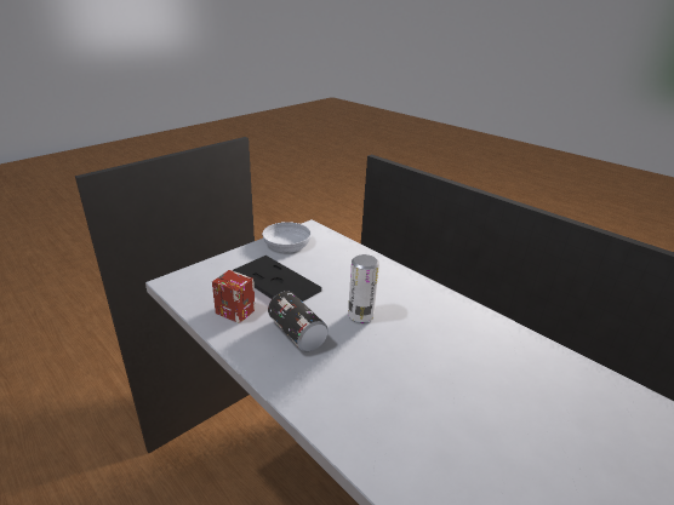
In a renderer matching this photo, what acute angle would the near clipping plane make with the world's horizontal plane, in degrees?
60 degrees
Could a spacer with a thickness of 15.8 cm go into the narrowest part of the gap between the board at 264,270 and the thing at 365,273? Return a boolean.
false
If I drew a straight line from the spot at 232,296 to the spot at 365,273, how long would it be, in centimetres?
26.2 cm
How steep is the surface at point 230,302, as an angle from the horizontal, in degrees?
90 degrees
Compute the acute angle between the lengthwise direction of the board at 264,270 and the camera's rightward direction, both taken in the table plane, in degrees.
43 degrees
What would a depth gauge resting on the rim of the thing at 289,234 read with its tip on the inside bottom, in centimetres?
3.0 cm
